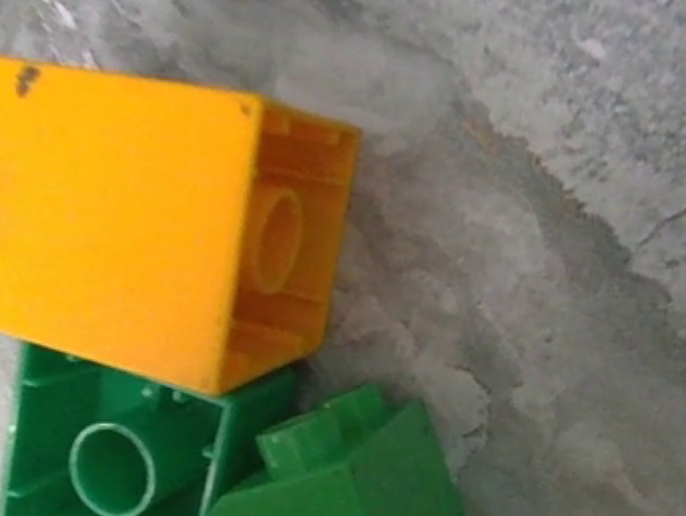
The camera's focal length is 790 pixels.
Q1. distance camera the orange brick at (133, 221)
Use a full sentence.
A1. Relative to the camera, the orange brick at (133, 221) sits at a depth of 0.084 m.

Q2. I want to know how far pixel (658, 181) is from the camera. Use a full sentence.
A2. From the lens, pixel (658, 181) is about 0.096 m away.

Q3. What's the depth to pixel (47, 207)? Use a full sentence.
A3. Pixel (47, 207) lies at roughly 0.088 m from the camera.

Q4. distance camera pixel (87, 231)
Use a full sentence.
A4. Pixel (87, 231) is at a depth of 0.086 m.

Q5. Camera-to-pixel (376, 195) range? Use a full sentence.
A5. Pixel (376, 195) lies at roughly 0.108 m from the camera.

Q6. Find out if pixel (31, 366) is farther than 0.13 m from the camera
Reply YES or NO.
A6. NO.

